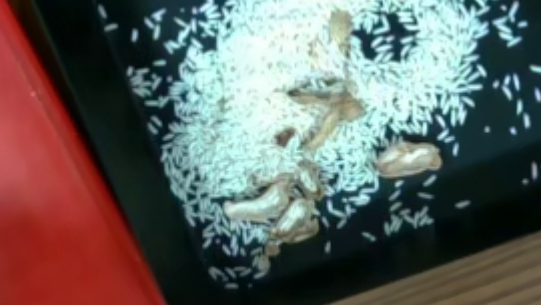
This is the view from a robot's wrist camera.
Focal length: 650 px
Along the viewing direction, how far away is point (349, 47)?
11.5 inches
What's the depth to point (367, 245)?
11.8 inches
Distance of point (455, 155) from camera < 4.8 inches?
No
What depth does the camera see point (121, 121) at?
11.9 inches
